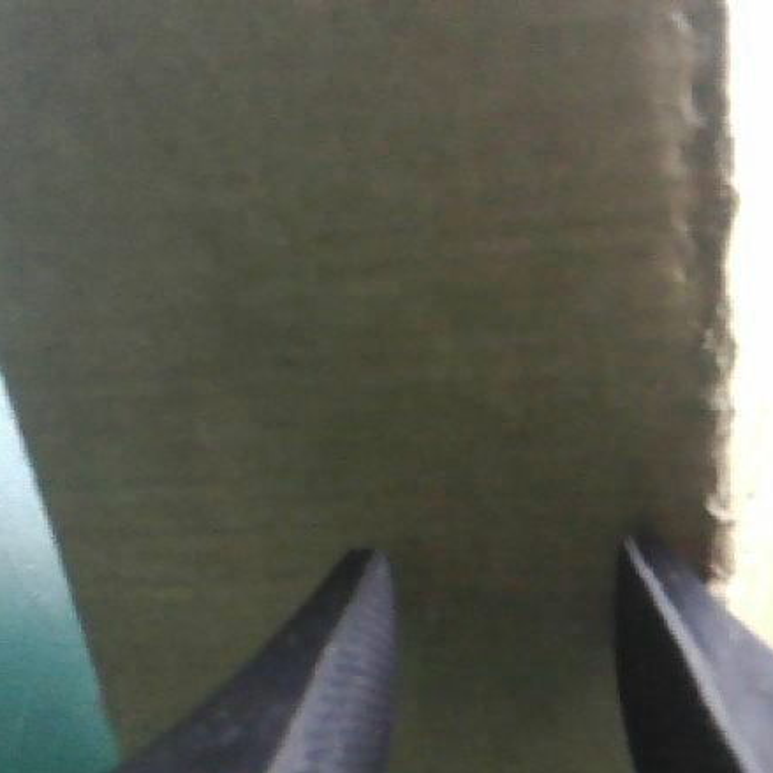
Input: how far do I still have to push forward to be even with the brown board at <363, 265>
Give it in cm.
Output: 0.8 centimetres
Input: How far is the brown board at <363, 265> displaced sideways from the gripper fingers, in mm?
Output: 18 millimetres to the left
